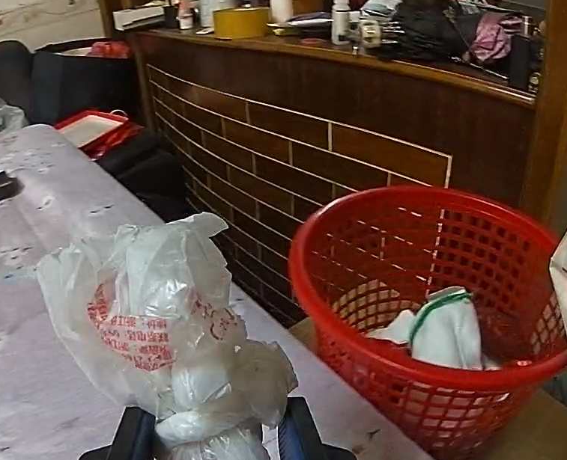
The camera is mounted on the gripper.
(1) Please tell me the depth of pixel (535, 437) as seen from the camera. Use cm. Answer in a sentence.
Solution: Pixel (535, 437) is at a depth of 35.9 centimetres.
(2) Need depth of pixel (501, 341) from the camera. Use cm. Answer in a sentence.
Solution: The distance between the camera and pixel (501, 341) comes out to 30.4 centimetres.
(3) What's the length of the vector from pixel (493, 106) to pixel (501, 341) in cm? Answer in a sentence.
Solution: Pixel (493, 106) and pixel (501, 341) sit about 33.0 centimetres from each other.
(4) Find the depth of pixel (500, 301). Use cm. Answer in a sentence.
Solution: In this image, the depth of pixel (500, 301) is roughly 36.1 centimetres.
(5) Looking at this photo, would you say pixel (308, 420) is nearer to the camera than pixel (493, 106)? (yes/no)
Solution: Yes
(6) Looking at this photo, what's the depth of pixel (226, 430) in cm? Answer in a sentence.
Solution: Pixel (226, 430) lies at roughly 9.2 centimetres from the camera.
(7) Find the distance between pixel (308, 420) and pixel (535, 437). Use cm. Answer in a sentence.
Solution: In the real scene, pixel (308, 420) and pixel (535, 437) are separated by 38.1 centimetres, point to point.
